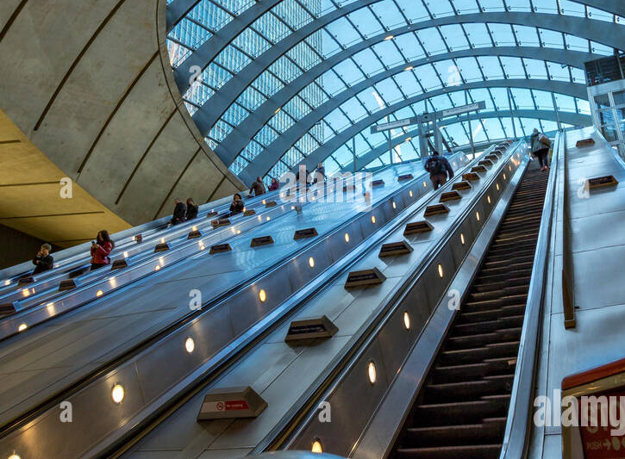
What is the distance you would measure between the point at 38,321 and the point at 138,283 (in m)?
2.07

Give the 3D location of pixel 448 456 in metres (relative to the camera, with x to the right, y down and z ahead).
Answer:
(1.00, 1.66, 4.81)

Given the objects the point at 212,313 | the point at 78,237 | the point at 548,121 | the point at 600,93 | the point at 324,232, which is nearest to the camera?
the point at 212,313

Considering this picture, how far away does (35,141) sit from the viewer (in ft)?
54.0

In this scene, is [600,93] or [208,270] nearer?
[208,270]

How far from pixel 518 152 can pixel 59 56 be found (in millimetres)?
15918

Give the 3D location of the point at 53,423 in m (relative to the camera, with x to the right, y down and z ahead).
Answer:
(-2.16, 1.62, 5.57)

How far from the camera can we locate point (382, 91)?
43.3 m

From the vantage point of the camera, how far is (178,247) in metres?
14.6

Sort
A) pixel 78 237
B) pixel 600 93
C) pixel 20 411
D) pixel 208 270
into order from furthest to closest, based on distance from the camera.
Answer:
pixel 600 93, pixel 78 237, pixel 208 270, pixel 20 411

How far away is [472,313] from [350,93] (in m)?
34.8

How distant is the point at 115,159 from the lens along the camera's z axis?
20771 mm

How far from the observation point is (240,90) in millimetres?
30320

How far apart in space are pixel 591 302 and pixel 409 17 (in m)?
31.9

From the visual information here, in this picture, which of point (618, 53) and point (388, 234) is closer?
point (388, 234)

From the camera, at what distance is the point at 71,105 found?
1776 cm

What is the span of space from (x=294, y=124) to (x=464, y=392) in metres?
34.5

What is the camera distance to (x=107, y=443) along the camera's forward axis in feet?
17.7

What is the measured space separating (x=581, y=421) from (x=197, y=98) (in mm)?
27993

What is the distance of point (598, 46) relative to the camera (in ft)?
107

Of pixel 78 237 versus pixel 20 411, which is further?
pixel 78 237

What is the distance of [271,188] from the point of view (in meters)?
27.9

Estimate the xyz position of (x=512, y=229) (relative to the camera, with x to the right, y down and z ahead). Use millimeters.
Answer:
(4009, 1, 13162)
